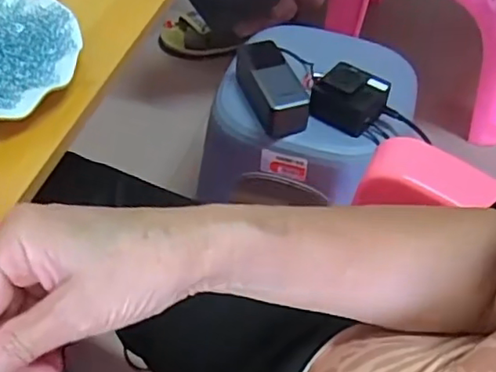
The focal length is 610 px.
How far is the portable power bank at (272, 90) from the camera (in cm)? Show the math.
Edge pixels: (245, 43), (299, 133)
Physical size ≈ 13.4 cm
Size in pixels = √((299 - 245)² + (133 - 43)²) = 105 px
Depth = focal length × physical size / size in pixels = 610 × 13.4 / 105 = 77.8 cm
